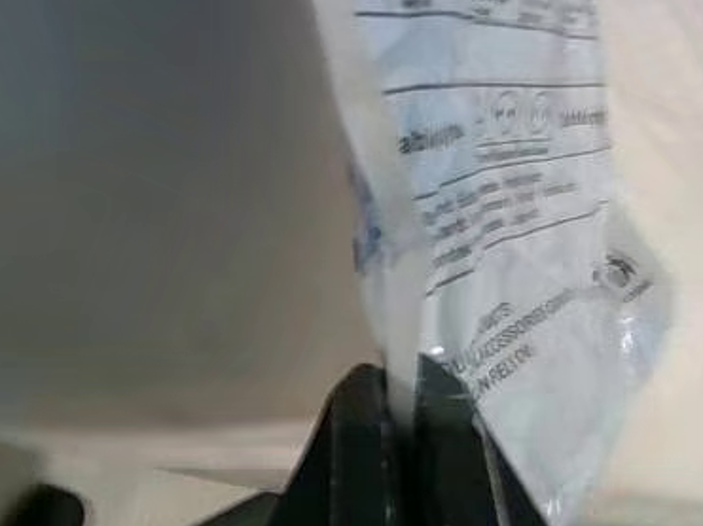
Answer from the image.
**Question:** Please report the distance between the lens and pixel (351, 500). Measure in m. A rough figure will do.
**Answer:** The camera is separated from pixel (351, 500) by 0.07 meters.

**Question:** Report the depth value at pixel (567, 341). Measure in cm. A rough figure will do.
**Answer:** Seen from the camera, pixel (567, 341) lies at a depth of 14 centimeters.

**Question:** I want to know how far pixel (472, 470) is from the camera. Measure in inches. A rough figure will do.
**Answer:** The range from the camera to pixel (472, 470) is 3 inches.

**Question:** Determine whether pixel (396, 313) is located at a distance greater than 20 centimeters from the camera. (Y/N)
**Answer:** N

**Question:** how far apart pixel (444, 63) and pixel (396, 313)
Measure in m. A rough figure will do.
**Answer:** The real-world distance between pixel (444, 63) and pixel (396, 313) is approximately 0.04 meters.

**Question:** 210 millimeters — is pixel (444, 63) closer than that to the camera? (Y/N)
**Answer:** Y

